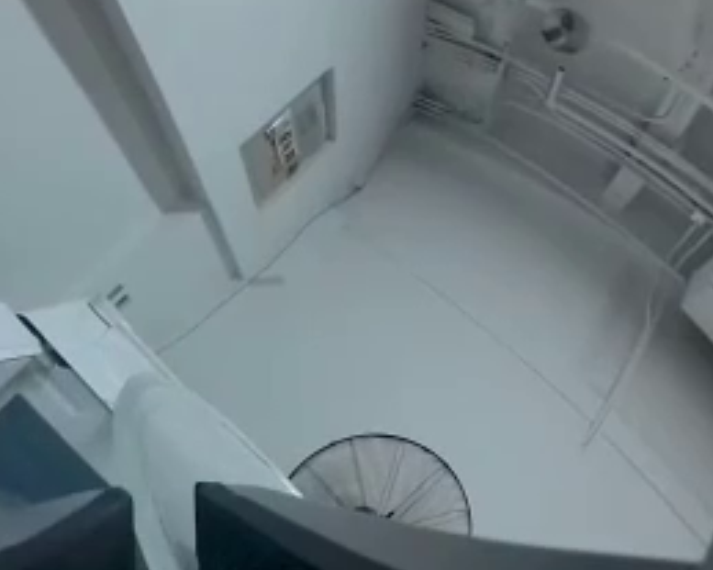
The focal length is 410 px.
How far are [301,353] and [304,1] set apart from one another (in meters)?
1.480

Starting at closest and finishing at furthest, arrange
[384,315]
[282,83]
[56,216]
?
1. [56,216]
2. [282,83]
3. [384,315]

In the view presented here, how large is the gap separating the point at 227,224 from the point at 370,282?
83.4 cm

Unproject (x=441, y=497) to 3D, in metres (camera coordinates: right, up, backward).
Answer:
(0.367, -0.785, -1.608)

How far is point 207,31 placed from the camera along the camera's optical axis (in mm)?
1021

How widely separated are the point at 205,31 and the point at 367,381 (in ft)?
5.190

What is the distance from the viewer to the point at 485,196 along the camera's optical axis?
2488 mm

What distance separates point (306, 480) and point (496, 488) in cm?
86.0

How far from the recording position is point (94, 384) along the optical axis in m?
0.186

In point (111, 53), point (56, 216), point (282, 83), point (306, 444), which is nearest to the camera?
point (111, 53)

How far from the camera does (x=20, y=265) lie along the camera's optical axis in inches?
41.16

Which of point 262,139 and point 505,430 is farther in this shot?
point 505,430

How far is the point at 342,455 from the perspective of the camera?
5.397ft

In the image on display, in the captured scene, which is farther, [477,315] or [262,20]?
[477,315]

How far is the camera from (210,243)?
5.711ft

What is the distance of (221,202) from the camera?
155.9 cm

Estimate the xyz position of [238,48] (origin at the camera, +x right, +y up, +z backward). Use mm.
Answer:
(-307, 734, -1157)

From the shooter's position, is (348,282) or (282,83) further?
(348,282)

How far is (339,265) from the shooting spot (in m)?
2.242

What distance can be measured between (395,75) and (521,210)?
0.993 m

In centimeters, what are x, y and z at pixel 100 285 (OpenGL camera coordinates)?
(-95.0, -0.3, -137.3)

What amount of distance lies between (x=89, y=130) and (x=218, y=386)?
51.78 inches

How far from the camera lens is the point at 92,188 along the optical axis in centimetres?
113.7
